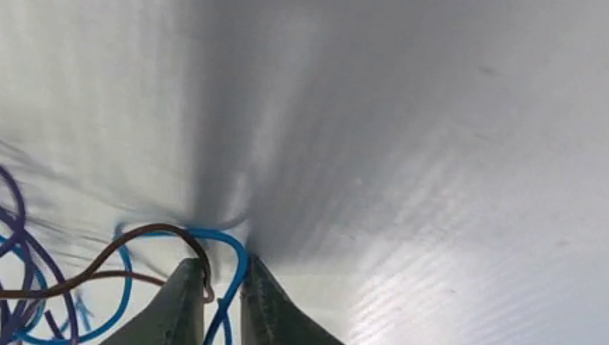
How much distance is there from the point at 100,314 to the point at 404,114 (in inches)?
5.45

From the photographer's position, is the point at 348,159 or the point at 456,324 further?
the point at 456,324

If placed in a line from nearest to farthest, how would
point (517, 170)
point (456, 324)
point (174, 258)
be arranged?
point (517, 170)
point (174, 258)
point (456, 324)

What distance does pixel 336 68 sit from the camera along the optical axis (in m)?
0.087

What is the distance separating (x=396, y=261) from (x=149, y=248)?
0.060 metres

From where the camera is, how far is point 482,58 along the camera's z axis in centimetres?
8.4

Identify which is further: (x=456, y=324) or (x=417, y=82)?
(x=456, y=324)

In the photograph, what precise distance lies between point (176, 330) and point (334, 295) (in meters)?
0.077

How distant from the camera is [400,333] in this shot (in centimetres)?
18.3

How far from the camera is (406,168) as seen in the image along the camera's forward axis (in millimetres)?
107

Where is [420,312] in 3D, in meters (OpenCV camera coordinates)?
(0.030, 0.037, 0.166)

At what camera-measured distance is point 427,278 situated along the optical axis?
14.6 centimetres

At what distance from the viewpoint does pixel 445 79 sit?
88 millimetres

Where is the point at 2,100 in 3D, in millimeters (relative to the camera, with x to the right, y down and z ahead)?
(-53, -13, 99)

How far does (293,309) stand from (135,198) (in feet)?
0.145

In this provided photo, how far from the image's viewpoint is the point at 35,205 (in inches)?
5.19

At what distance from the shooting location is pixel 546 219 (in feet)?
0.387

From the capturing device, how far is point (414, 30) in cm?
8.0

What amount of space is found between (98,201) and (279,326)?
56mm

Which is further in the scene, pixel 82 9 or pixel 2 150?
pixel 2 150

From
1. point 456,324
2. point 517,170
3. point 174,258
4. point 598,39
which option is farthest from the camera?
point 456,324

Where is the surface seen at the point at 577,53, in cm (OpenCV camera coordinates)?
(3.4, -1.5, 8.2)

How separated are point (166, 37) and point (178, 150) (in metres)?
0.029
